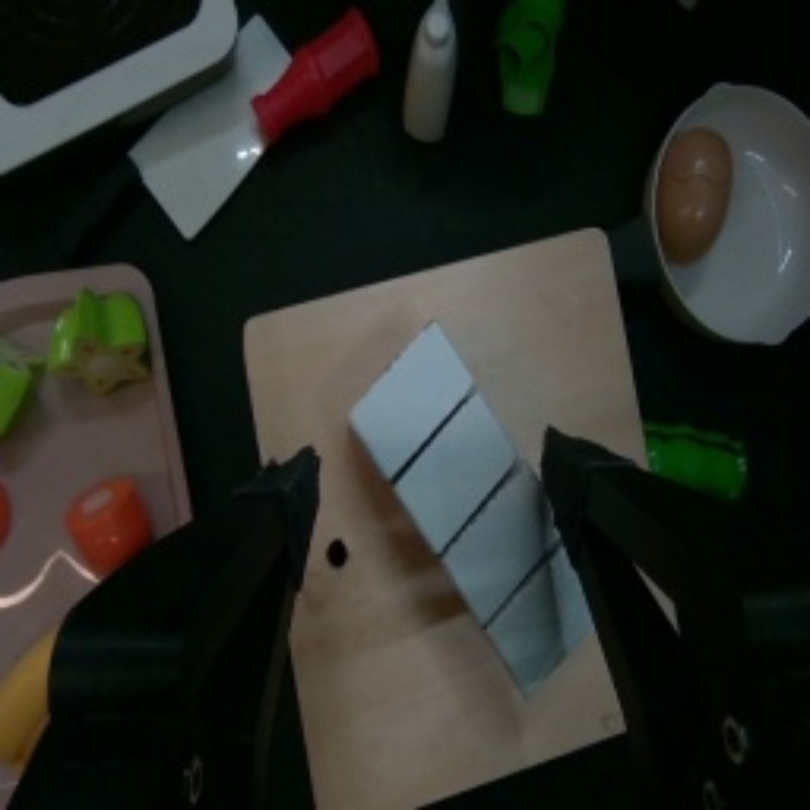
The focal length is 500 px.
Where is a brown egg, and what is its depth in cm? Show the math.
Position in the image: (697, 178)
Edge pixels: (660, 189), (728, 201)
Size in the image = sqrt((728 - 660)**2 + (201 - 189)**2) = 69 px
Real size ~ 3.9 cm
Depth = focal length * real size / size in the image = 500 * 3.9 / 69 = 28.3 cm
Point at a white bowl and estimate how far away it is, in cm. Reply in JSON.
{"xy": [751, 286], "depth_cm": 33.2}
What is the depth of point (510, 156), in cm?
32.6
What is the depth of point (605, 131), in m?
0.332
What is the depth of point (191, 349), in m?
0.302
